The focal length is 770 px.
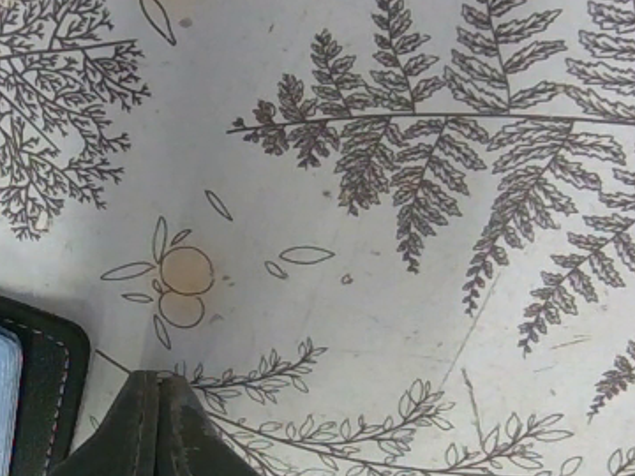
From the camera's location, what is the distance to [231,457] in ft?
0.325

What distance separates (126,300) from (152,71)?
0.140ft

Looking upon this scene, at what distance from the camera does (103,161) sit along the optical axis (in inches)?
5.25

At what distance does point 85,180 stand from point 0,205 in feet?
0.057

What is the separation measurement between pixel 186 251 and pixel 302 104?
33 mm

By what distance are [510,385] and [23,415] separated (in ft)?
0.301

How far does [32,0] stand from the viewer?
0.125 metres

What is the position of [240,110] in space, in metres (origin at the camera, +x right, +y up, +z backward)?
(-0.013, 0.022, -0.131)

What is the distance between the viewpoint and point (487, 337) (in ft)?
0.473

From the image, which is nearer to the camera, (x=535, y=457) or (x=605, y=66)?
(x=605, y=66)

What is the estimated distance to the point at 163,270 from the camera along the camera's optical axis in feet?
0.458

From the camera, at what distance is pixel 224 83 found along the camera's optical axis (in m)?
0.130

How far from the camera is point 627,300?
0.142 meters

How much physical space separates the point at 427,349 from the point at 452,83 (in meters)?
0.047

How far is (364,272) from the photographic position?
14.0cm

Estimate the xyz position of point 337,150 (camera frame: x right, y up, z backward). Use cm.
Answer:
(0.3, 1.5, -13.4)

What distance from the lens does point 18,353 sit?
0.134 meters

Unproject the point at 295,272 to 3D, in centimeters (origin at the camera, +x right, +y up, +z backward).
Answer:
(-0.5, -0.6, -14.0)
